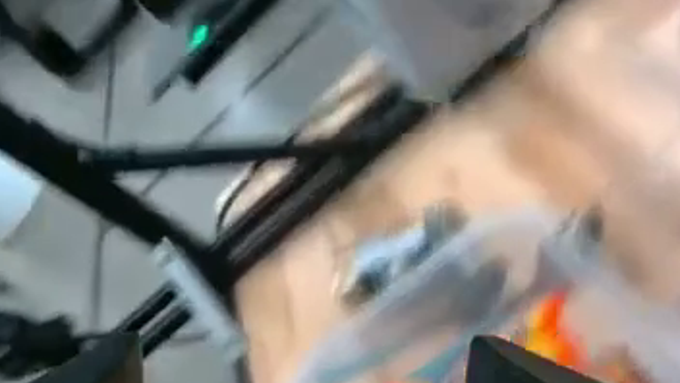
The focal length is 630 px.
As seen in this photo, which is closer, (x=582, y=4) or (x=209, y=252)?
(x=582, y=4)

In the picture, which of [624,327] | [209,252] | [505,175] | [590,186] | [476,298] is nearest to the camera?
[624,327]

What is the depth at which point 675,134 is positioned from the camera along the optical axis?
1.604 ft

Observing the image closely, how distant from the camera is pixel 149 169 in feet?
2.073

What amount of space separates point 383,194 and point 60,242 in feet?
10.390

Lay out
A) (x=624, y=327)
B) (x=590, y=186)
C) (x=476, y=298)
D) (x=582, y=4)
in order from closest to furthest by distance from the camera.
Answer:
(x=624, y=327)
(x=476, y=298)
(x=590, y=186)
(x=582, y=4)

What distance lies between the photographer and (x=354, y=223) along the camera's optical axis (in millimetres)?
658

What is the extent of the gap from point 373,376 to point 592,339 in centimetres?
12.5

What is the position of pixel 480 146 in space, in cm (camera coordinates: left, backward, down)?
(-12.6, -60.7, -4.0)

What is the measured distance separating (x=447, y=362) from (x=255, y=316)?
0.343 m

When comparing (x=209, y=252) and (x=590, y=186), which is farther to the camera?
(x=209, y=252)

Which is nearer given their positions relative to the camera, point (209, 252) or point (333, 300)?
point (333, 300)

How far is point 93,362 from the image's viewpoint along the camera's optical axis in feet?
0.278

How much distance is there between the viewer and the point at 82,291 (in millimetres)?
2866

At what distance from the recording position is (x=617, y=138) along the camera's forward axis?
0.519 meters

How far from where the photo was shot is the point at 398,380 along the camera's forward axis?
1.252ft

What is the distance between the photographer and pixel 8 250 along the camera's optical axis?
12.839 feet

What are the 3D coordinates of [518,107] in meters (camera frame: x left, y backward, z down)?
(-0.158, -0.605, -0.074)

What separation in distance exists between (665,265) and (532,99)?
21.3cm

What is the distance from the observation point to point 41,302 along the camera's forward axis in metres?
3.103

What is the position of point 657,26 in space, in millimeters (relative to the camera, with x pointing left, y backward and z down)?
(-251, -557, -130)

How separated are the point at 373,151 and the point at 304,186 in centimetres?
9.0

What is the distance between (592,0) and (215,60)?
0.640m
